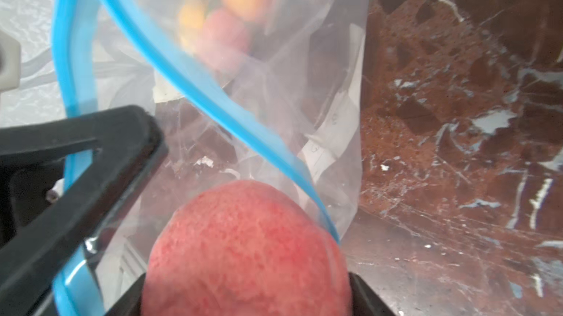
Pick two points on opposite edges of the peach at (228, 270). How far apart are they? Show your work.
Actual span ≈ 6.8 cm
Edge pixels: (147, 270), (347, 270)
Span in pixels = 347 - 147 = 200 px
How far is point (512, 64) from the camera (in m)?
0.173
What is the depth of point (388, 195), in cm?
22.0
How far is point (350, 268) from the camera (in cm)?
23.8
